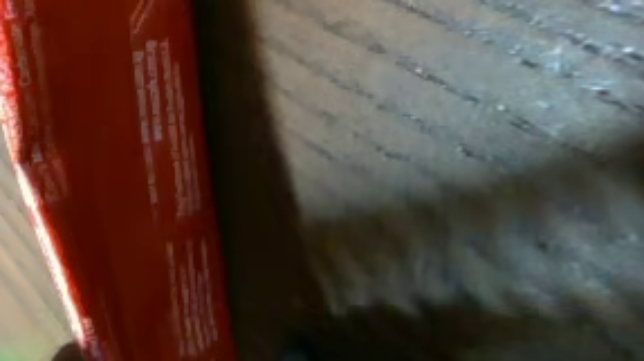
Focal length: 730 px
Estimate how far from the lens the spot at pixel [355, 274] is. In cm, please. Format: JSON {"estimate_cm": 8.6}
If I'm looking through this camera, how far away is the spot at pixel [485, 119], in cm? Format: JSON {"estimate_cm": 6.9}
So how far away from us is the spot at pixel [162, 184] in this picture, in cm? Format: JSON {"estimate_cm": 8.6}
distance from camera to the spot at pixel [308, 68], in cm? Format: JSON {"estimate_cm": 8.0}
